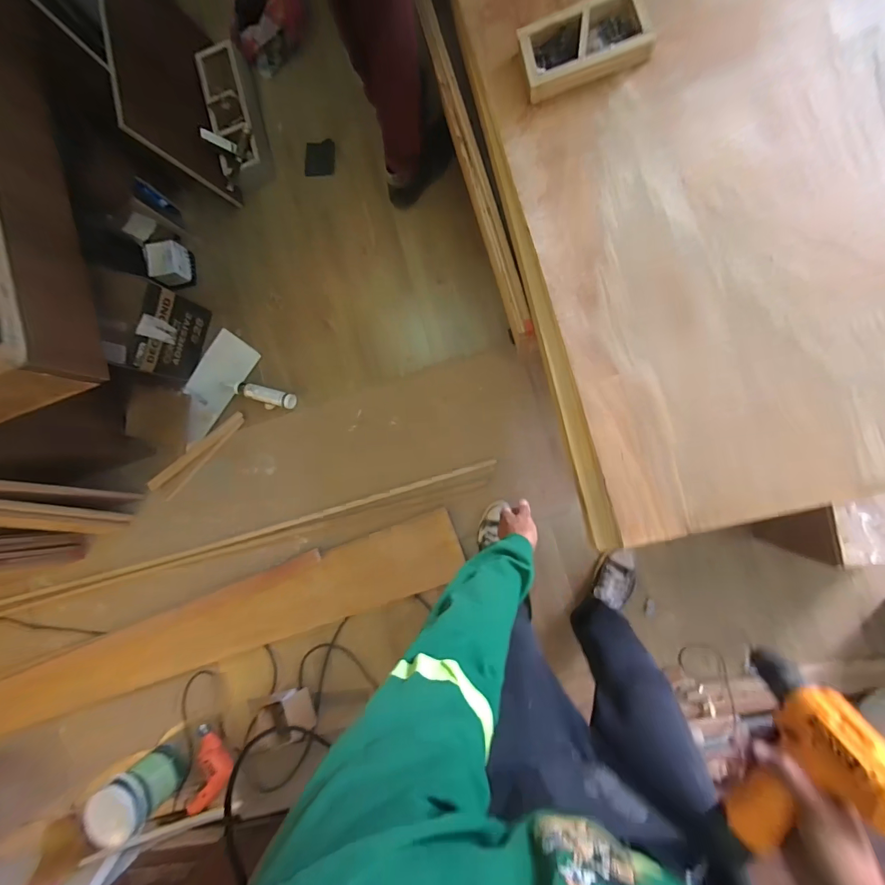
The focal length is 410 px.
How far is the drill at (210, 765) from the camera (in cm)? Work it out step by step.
Edge pixels: (207, 725), (193, 815)
True size ≈ 32.0 cm
Size in pixels = √((207 − 193)² + (815 − 725)²) = 91 px
Distance = focal length × true size / size in pixels = 410 × 32.0 / 91 = 144.2 cm
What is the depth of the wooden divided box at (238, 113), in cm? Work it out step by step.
Edge pixels: (217, 42), (249, 187)
True size ≈ 49.2 cm
Size in pixels = √((249 − 217)² + (187 − 42)²) = 148 px
Distance = focal length × true size / size in pixels = 410 × 49.2 / 148 = 136.3 cm
